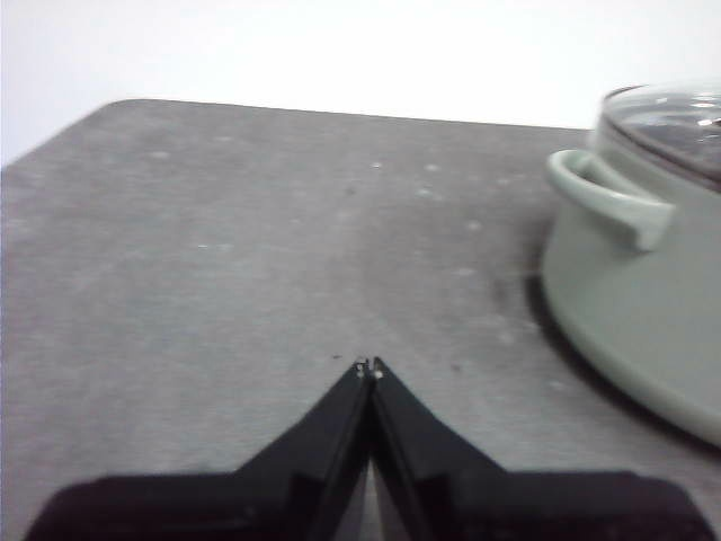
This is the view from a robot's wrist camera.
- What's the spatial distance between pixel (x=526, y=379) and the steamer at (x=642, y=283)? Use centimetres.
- 9.0 cm
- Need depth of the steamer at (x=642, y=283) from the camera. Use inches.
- 9.9 in
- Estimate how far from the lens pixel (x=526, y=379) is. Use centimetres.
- 30.6 cm
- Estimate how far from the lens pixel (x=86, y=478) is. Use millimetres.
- 235 mm
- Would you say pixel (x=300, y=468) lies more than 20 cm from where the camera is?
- no
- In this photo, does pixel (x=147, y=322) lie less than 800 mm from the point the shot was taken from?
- yes
